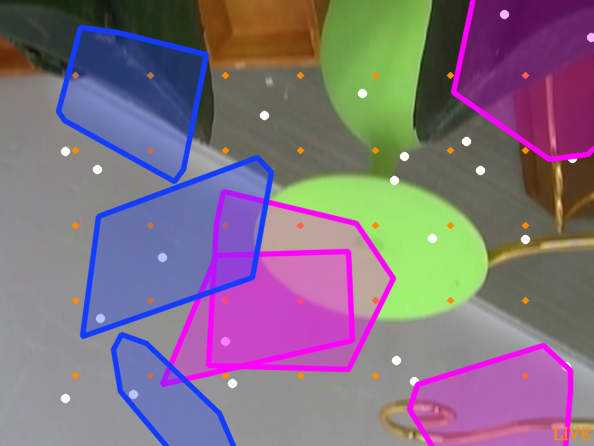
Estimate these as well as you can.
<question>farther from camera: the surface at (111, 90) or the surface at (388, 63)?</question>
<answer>The surface at (111, 90)</answer>
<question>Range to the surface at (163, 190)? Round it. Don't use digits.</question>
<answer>Fifty-four centimetres</answer>
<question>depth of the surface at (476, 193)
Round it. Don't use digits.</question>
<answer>Fifty-one centimetres</answer>
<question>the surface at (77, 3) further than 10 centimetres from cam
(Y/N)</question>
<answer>N</answer>
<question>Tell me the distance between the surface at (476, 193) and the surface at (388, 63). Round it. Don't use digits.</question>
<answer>Thirty-two centimetres</answer>
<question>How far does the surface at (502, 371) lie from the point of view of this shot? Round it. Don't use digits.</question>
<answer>Sixty-one centimetres</answer>
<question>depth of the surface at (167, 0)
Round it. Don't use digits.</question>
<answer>Ten centimetres</answer>
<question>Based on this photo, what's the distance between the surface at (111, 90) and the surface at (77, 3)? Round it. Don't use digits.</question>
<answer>Fifty centimetres</answer>
